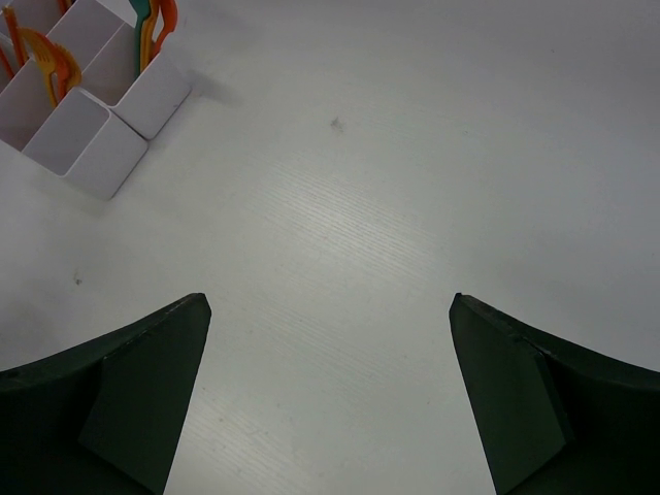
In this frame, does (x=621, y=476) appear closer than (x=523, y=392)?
Yes

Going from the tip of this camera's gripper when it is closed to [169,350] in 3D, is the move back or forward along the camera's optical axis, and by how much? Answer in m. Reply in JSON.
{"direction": "back", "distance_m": 0.034}

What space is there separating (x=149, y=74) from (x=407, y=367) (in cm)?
42.4

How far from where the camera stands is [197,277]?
44.3 cm

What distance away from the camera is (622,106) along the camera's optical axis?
1.287ft

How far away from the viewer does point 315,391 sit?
0.379 m

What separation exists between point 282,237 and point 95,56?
0.330 metres

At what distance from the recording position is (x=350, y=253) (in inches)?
16.20

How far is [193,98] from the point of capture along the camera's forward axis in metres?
0.522

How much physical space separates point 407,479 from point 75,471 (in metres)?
0.329

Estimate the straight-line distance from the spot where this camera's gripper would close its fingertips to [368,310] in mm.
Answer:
248

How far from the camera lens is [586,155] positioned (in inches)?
15.22

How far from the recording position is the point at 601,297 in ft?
1.140

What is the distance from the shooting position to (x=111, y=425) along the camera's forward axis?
8.5 cm

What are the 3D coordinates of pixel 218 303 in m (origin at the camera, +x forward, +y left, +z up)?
(0.428, 0.114, -0.061)

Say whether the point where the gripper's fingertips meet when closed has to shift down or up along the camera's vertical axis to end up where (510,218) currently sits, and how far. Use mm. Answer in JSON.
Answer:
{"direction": "up", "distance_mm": 47}

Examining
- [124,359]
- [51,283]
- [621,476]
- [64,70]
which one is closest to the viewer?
[621,476]

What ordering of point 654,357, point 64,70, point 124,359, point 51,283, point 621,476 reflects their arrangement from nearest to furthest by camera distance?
point 621,476, point 124,359, point 654,357, point 64,70, point 51,283

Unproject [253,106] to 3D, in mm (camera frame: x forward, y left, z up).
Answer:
(495, 89, 170)

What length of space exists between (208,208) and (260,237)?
3.01 inches

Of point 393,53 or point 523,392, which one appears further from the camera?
point 393,53

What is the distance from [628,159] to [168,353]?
0.434 meters

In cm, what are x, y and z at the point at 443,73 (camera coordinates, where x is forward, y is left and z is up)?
(44.8, -13.0, 19.1)

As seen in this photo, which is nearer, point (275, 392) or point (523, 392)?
point (523, 392)

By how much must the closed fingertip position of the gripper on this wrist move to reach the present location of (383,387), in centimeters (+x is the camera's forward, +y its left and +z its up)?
(21.8, -5.1, -10.7)

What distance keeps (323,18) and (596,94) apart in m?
0.326

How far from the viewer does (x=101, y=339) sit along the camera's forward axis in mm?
99
